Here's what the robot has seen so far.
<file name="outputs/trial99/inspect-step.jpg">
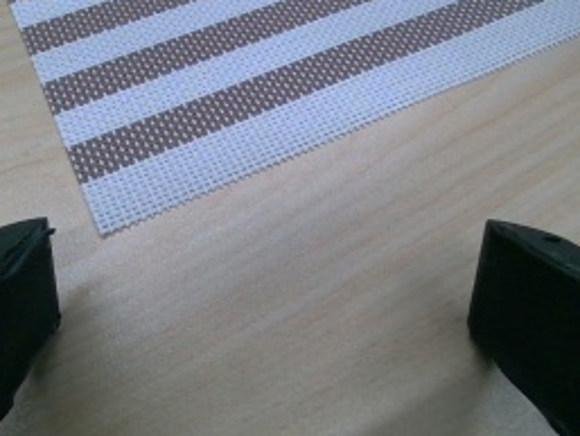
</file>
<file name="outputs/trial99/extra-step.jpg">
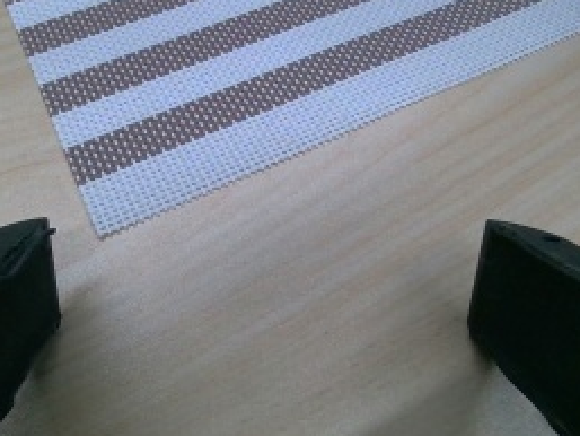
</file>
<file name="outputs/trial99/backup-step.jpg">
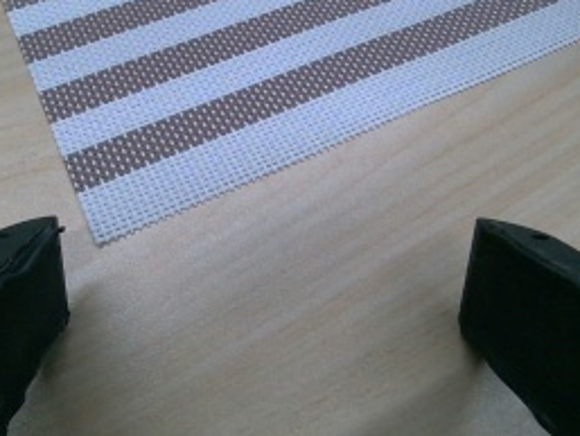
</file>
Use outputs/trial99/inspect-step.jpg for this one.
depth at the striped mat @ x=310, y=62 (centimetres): 13.7
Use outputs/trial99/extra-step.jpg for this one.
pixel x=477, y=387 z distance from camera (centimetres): 10.4
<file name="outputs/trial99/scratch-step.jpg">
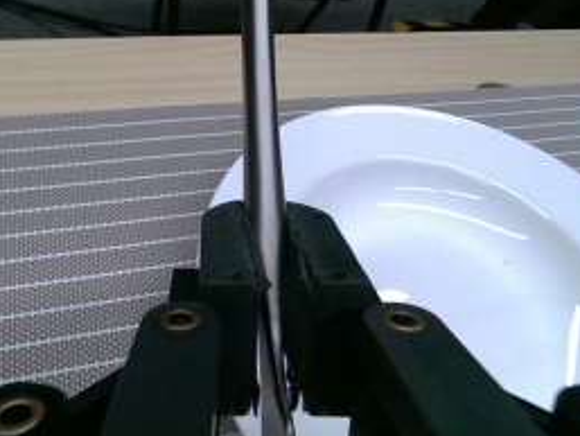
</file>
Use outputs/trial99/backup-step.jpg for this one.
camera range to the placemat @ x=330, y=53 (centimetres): 14.2
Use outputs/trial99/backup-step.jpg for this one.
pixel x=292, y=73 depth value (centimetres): 13.6
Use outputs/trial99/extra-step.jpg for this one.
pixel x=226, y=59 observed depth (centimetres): 13.4
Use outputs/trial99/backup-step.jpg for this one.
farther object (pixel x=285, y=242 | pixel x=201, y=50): pixel x=201, y=50
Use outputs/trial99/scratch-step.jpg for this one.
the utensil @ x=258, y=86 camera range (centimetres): 11.2
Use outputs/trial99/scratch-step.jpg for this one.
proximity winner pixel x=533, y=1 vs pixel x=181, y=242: pixel x=181, y=242
